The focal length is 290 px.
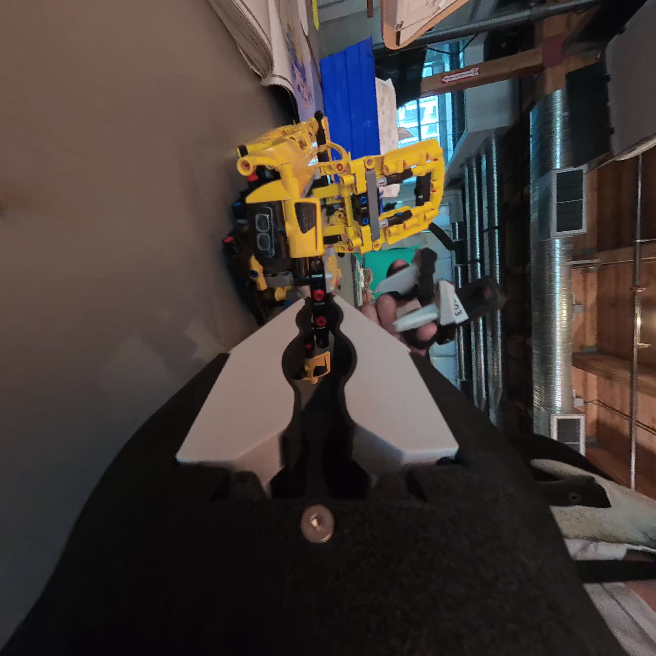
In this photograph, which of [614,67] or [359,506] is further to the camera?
[614,67]

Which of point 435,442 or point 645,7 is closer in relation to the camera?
point 435,442

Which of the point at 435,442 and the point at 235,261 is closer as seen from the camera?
the point at 435,442

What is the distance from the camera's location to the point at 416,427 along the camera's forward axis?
0.07 m

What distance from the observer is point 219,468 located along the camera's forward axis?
62mm

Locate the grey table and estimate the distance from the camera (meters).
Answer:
[94,205], 0.090 meters

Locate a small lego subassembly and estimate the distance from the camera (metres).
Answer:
(319, 331), 0.138 metres

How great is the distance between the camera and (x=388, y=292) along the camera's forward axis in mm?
329

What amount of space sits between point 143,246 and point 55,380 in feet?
0.18

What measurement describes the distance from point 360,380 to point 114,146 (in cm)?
11.6

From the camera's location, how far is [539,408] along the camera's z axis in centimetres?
362.6

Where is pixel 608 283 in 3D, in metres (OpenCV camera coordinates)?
(3.390, -0.538, 3.474)

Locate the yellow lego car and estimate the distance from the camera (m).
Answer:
[300, 205], 0.113 m

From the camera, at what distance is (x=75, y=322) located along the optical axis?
82mm

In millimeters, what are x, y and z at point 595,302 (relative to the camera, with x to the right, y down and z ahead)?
(3465, -325, 3716)

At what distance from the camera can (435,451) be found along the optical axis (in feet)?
0.22

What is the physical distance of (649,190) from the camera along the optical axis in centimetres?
283.9

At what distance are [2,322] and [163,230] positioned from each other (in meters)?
0.07

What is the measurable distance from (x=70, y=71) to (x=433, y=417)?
0.481 feet

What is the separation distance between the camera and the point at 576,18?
3.23 meters
